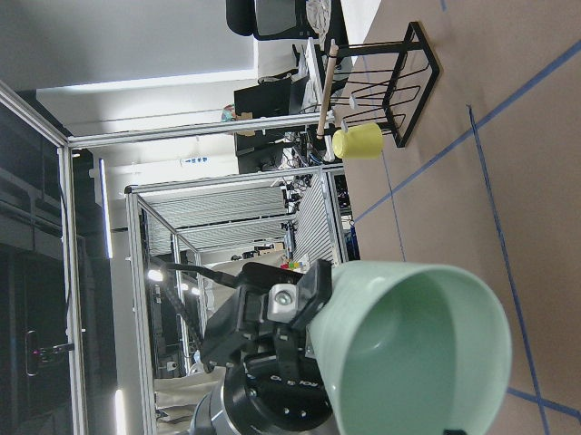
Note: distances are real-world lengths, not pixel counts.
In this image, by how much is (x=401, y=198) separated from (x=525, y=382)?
47.5 cm

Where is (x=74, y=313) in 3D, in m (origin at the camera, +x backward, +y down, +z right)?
(-1.284, 0.298, -0.664)

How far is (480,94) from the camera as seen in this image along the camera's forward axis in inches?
24.29

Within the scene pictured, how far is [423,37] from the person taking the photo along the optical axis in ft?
2.481

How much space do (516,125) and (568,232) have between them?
0.155 metres

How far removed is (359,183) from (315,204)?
102.0 cm

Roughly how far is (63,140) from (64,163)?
0.078 meters

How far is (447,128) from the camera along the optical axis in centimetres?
72.9

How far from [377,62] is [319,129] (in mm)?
250

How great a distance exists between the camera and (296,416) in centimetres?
32.2

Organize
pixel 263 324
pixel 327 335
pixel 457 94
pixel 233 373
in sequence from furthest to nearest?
pixel 457 94 → pixel 233 373 → pixel 263 324 → pixel 327 335

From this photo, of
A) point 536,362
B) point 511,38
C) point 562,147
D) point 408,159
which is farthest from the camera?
point 408,159

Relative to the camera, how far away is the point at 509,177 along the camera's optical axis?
57.7 cm

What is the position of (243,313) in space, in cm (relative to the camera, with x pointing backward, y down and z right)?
(-27.3, 6.3, -3.1)

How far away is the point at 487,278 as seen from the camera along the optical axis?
667mm

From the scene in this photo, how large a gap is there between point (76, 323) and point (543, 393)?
122.9 centimetres

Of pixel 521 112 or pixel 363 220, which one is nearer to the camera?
pixel 521 112

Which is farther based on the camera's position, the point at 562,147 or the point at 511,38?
the point at 511,38

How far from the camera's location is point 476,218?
0.677 meters

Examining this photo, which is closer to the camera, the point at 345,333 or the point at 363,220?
the point at 345,333

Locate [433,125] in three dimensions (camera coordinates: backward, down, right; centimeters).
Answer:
(-77.6, -16.8, 26.2)

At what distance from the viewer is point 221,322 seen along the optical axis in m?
0.299

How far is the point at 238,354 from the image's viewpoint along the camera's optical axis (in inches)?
12.18
